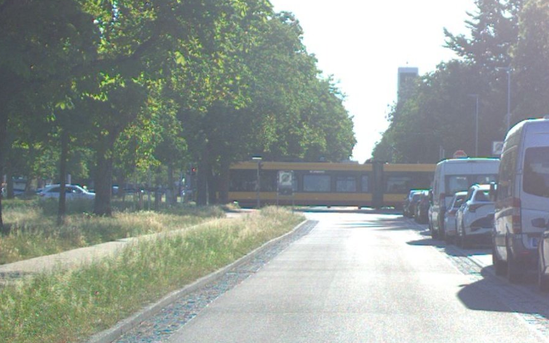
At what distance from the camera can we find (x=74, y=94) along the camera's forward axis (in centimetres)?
4706

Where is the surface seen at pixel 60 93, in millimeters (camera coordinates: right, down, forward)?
(-4718, -1701, 46931)

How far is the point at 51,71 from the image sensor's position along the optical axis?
154 feet

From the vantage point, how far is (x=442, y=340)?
821 inches

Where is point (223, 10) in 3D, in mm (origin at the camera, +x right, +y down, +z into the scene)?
(-1148, -3604, 47620)

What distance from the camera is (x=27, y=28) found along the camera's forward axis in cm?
3922

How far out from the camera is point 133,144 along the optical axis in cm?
6820

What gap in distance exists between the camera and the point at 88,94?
47.6 metres

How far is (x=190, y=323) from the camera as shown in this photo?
2373 cm

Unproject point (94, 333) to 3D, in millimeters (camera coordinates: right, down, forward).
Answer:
(-1709, 1530, 20105)

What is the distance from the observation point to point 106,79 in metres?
47.4

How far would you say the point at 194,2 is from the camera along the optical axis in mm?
45706
